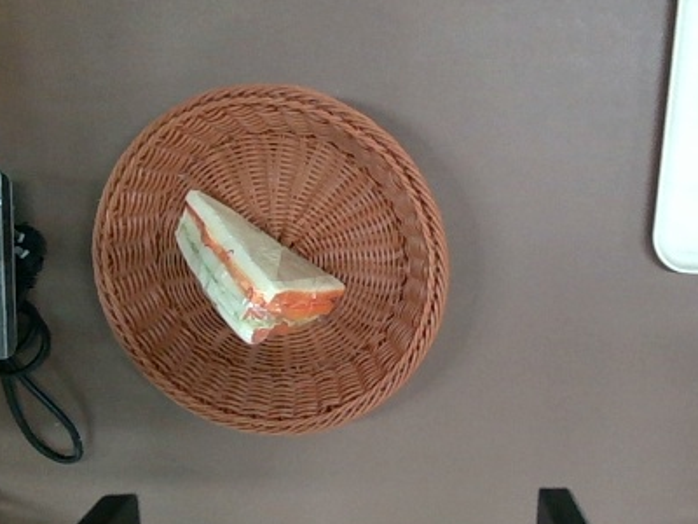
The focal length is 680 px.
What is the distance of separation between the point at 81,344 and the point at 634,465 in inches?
21.21

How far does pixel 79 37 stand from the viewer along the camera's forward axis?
1.981ft

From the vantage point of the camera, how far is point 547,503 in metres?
0.14

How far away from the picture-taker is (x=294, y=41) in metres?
0.58

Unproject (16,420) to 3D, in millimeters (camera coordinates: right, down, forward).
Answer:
(-315, 151, 684)

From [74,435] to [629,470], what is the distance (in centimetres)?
53.4

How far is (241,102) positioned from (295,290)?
6.05 inches

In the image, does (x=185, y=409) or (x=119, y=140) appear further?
(x=185, y=409)

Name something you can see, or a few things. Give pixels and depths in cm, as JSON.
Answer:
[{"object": "sandwich", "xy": [253, 269], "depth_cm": 50.8}, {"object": "basket", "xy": [374, 179], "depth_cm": 57.5}, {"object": "table", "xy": [534, 110], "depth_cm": 56.4}]

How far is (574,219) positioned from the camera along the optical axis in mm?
578

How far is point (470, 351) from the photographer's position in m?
0.62

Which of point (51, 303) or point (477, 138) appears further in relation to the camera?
point (51, 303)

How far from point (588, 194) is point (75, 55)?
17.93 inches

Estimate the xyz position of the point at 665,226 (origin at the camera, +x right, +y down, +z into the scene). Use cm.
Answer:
(27.8, -3.2, 56.6)

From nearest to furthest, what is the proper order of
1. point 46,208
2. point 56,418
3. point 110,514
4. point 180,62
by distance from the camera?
1. point 110,514
2. point 180,62
3. point 46,208
4. point 56,418

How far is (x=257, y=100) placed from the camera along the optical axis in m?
0.54

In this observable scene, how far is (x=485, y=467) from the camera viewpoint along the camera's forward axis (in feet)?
2.10

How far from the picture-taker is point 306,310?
53.7 cm
